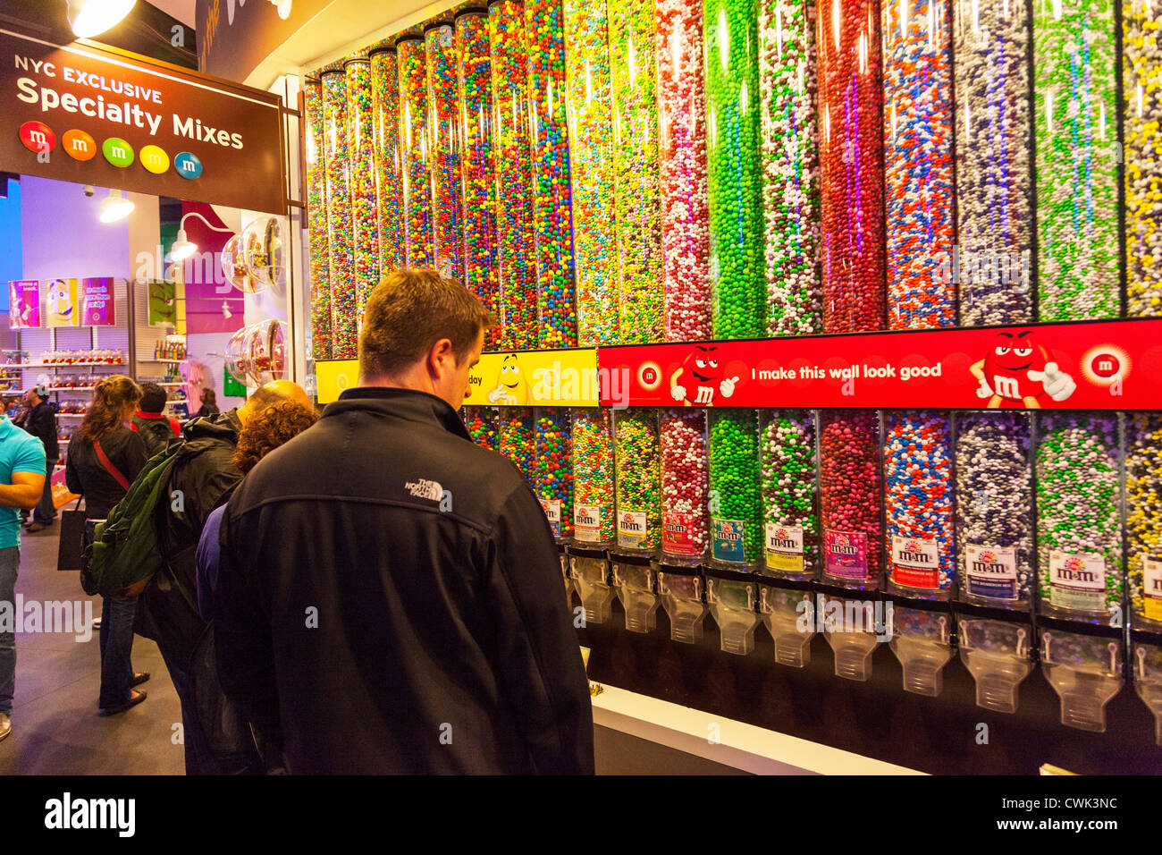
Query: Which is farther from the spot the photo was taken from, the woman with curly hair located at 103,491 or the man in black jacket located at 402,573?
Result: The woman with curly hair.
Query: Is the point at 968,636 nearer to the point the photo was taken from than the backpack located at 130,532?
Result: Yes.
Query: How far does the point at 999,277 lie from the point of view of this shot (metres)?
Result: 1.286m.
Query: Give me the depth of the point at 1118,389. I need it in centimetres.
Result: 117.1cm.
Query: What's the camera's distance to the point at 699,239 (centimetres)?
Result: 158.8cm.
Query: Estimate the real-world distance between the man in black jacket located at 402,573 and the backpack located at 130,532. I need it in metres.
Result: 1.629m.
